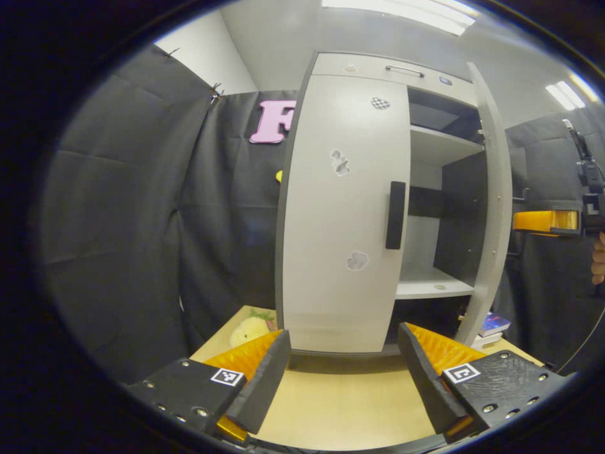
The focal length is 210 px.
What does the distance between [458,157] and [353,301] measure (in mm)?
587

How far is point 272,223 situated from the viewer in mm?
922

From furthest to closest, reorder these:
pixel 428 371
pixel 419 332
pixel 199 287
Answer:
pixel 199 287
pixel 419 332
pixel 428 371

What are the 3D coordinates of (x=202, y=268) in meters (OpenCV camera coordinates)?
(-0.522, 0.230, 0.930)

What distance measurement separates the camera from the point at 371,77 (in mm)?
375

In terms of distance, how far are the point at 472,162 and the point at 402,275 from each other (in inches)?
18.63

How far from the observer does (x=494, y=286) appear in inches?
12.18

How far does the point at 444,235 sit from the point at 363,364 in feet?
1.982

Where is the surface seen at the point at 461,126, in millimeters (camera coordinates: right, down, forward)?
(500, -393, 433)

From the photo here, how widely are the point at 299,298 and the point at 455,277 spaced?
0.506 meters

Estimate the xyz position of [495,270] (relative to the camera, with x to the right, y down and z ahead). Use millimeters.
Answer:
(454, 122, 309)

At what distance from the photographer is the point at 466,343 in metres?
0.347

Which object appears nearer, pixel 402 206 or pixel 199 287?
pixel 402 206

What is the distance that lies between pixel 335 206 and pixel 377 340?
40.4cm

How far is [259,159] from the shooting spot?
35.95 inches

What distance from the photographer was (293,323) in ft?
1.494

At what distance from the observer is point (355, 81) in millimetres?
382

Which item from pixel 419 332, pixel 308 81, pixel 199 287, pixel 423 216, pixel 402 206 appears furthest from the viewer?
pixel 199 287

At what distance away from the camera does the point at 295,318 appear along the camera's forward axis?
1.484 ft

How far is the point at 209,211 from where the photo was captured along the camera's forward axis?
35.83 inches

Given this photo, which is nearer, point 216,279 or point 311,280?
point 311,280

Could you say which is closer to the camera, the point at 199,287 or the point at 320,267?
the point at 320,267

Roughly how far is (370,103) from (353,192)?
0.846 feet
